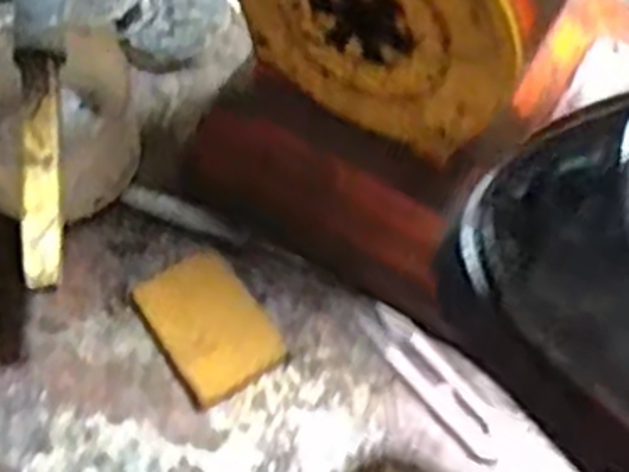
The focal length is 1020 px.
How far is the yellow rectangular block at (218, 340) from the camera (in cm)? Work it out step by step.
Opposite edges: (174, 263), (251, 383)
True span ≈ 7.1 cm
Span in the image = √((251 − 174)² + (383 − 263)²) = 143 px
Distance = focal length × true span / span in the image = 1020 × 7.1 / 143 = 50.6 cm
